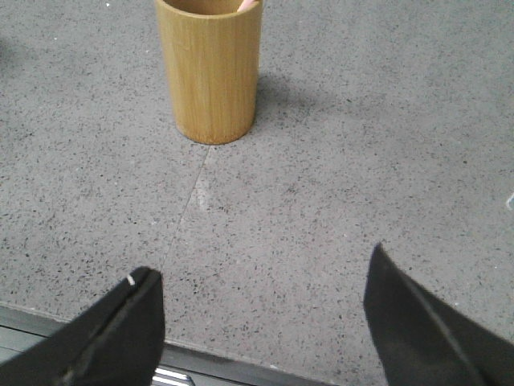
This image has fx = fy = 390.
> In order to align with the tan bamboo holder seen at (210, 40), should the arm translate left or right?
left
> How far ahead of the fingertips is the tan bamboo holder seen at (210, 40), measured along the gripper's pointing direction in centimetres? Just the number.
20.3
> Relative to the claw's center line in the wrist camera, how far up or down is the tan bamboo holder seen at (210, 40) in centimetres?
6.7 up
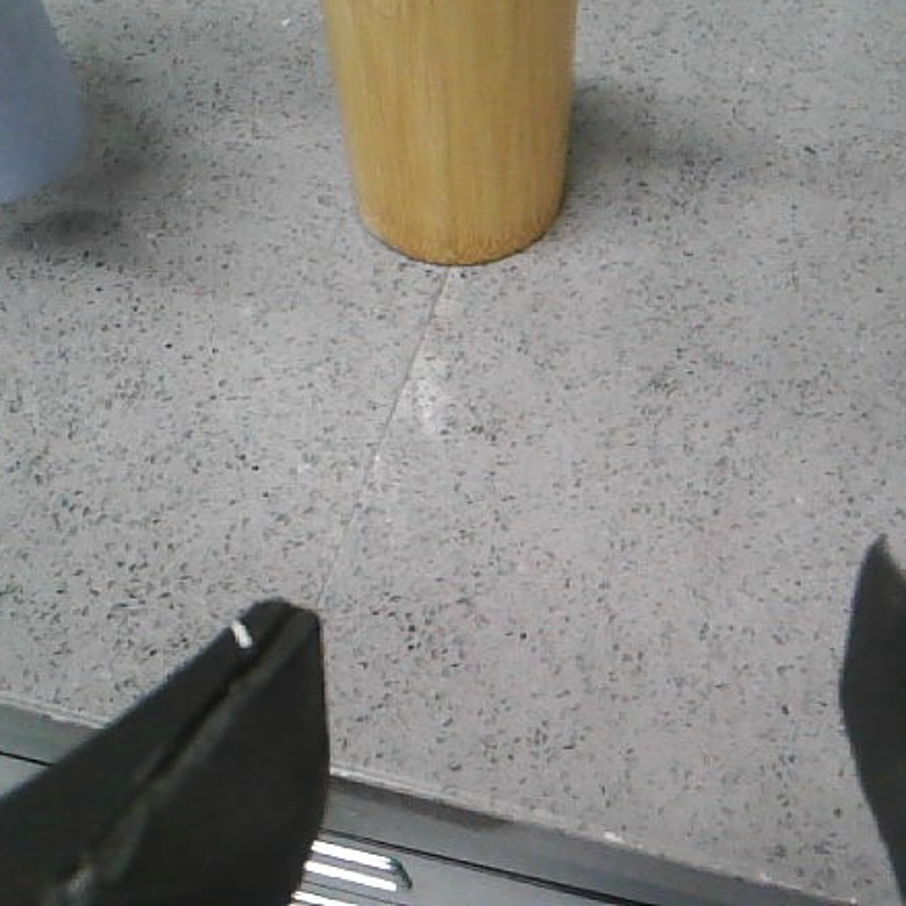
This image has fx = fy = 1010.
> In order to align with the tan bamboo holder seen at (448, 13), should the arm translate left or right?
left
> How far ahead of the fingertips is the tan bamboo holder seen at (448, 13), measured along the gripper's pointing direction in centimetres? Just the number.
20.4
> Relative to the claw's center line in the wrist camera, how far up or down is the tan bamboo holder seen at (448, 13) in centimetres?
6.9 up
